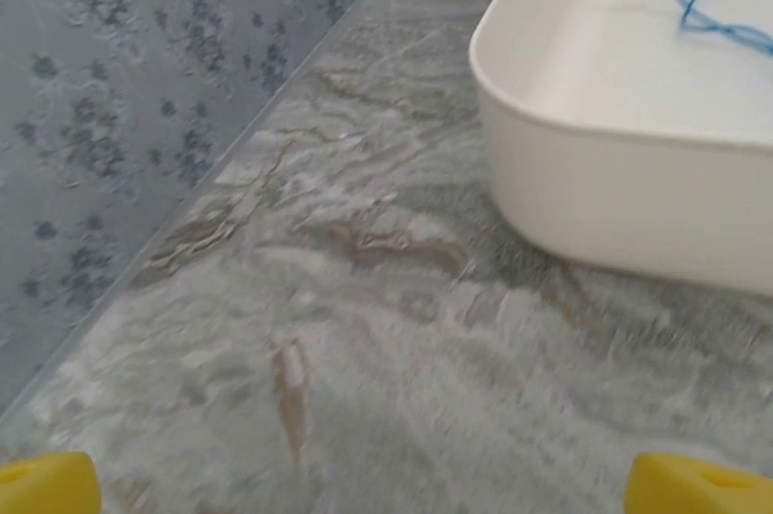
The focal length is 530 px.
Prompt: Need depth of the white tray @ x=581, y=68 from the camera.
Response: 0.285 m

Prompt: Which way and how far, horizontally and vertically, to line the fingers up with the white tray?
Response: Right 0.120 m, then up 0.055 m

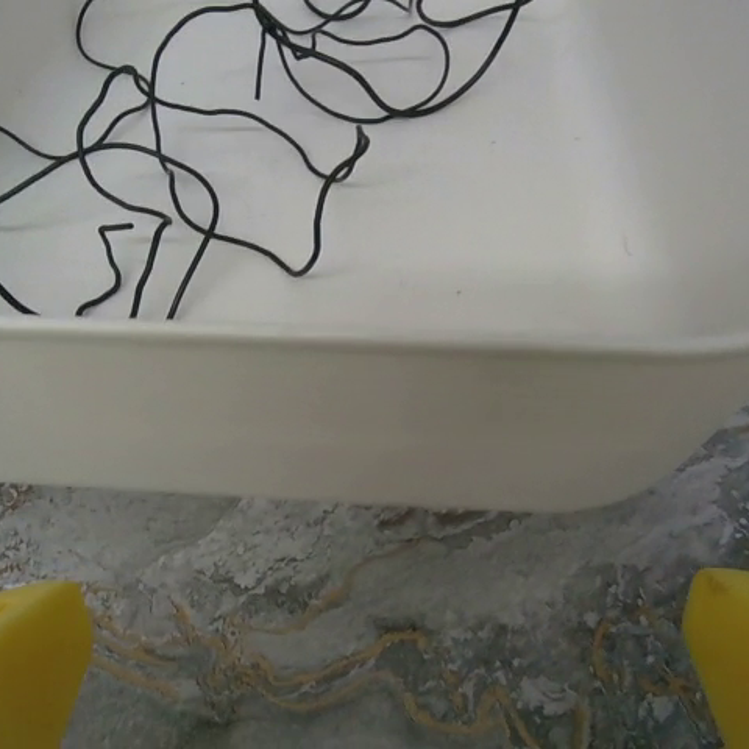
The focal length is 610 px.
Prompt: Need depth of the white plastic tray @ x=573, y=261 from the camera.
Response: 0.199 m

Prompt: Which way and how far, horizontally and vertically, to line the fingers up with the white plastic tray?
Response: Right 0.063 m, then up 0.021 m

